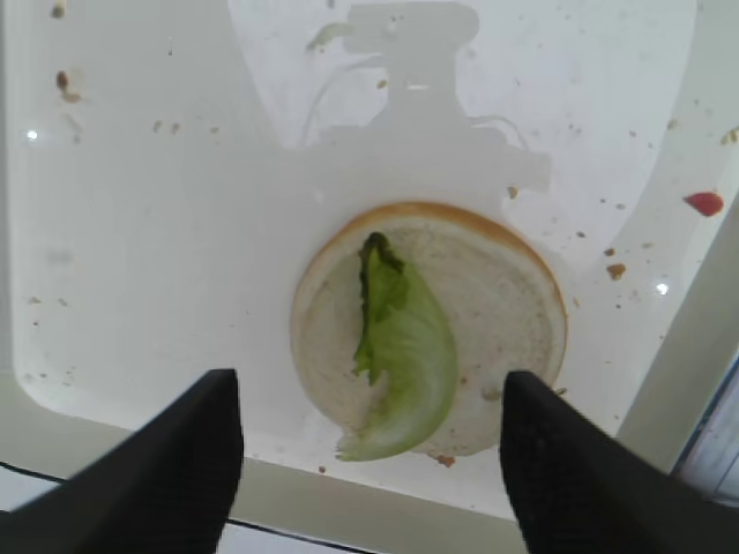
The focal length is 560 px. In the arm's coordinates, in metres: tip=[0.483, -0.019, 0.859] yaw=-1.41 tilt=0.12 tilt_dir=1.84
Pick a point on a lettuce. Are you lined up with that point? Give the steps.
Lettuce: pixel (405, 359)
Going straight down, the gripper lands at: (394, 283)
Error right in the picture: about 0.005 m
Error up in the picture: about -0.027 m
Picture right, in the arm's axes = (cos(yaw), sin(yaw)) = (cos(-1.41), sin(-1.41)) = (0.160, -0.987)
Picture up, in the arm's axes = (-sin(yaw), cos(yaw)) = (0.987, 0.160)
Move = error right * picture right + error up * picture up = 0.005 * (0.160, -0.987) + (-0.027) * (0.987, 0.160) = (-0.026, -0.009) m
Target = tip + move = (0.483, -0.019) + (-0.026, -0.009) = (0.457, -0.028) m
Distance to move = sqrt((-0.026)^2 + (-0.009)^2) = 0.028 m
Lined up (within 0.02 m)? 0.028 >= 0.02, so no
